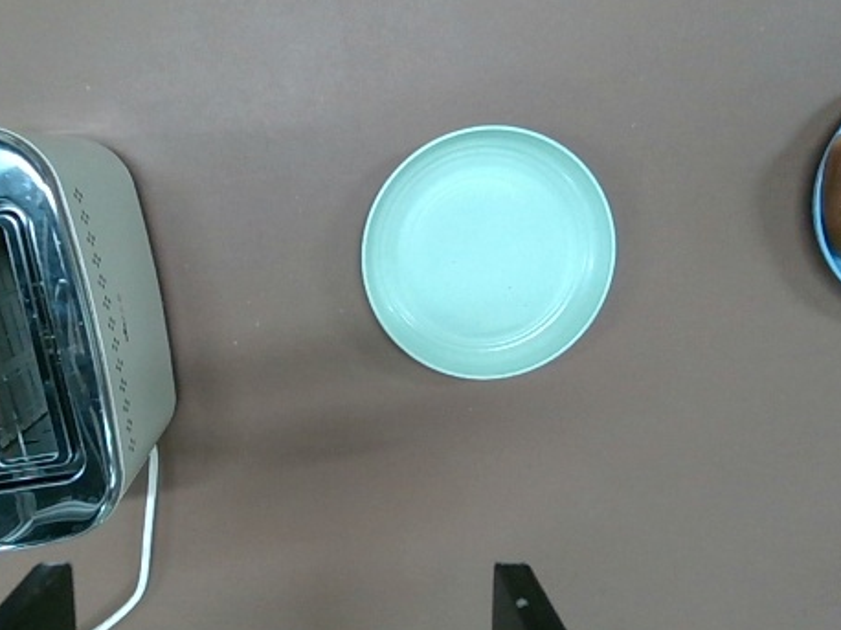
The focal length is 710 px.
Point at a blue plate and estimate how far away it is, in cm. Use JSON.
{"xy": [491, 228], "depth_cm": 56.8}
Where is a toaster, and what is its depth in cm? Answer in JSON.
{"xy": [21, 228], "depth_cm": 39.2}
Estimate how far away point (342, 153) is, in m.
0.561
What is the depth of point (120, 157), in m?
0.559
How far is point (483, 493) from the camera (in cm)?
61.6
